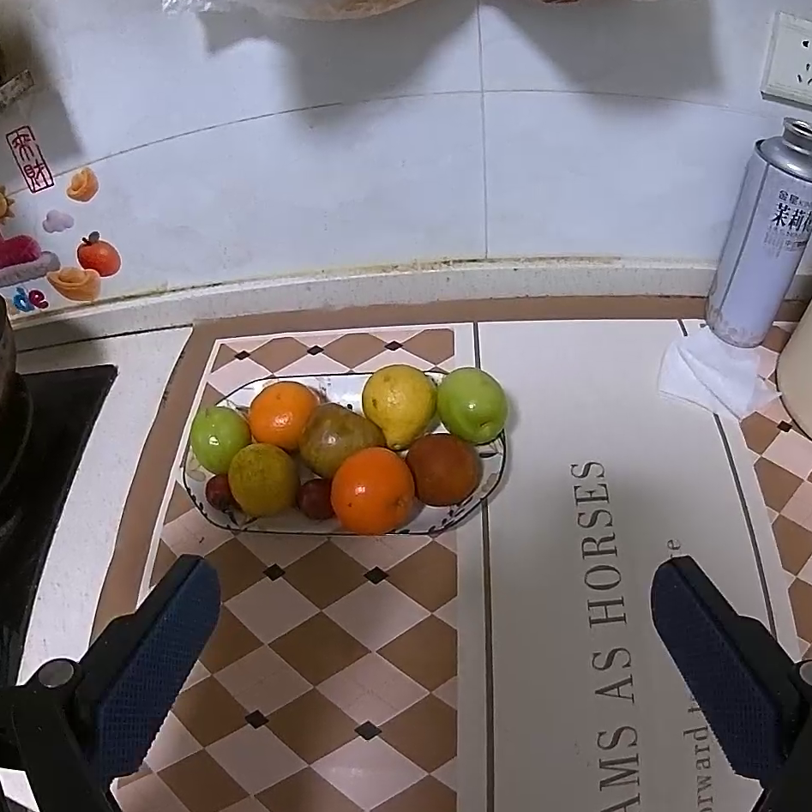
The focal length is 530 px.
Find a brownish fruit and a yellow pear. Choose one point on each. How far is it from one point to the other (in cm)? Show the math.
Brownish fruit: at (444, 463), depth ~ 38.0 cm
Yellow pear: at (396, 397), depth ~ 41.3 cm
Difference across the image ~ 6.1 cm
Depth difference = 41.3 - 38.0 = 3.3 cm
Distance = sqrt(difference across the image**2 + depth difference**2) = sqrt(6.1**2 + 3.3**2) = 6.9 cm
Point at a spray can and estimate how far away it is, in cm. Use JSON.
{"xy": [787, 177], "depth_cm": 34.8}
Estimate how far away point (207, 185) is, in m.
0.459
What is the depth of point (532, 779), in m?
0.286
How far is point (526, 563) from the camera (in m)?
0.386
